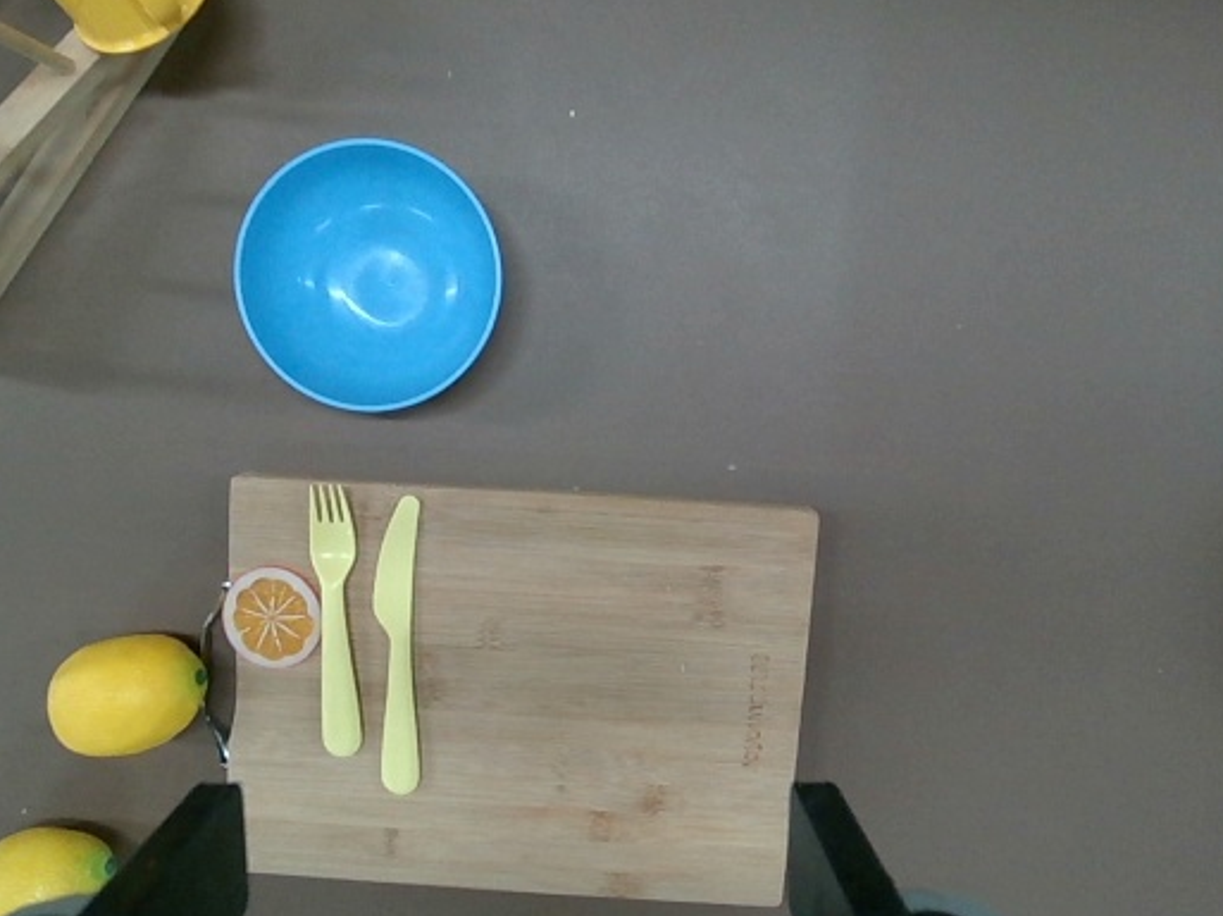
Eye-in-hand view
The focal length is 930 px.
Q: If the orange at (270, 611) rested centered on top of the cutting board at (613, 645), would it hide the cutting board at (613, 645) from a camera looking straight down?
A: no
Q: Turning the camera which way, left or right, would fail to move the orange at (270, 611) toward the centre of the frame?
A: right
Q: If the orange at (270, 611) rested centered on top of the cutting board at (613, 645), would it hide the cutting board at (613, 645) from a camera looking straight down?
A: no
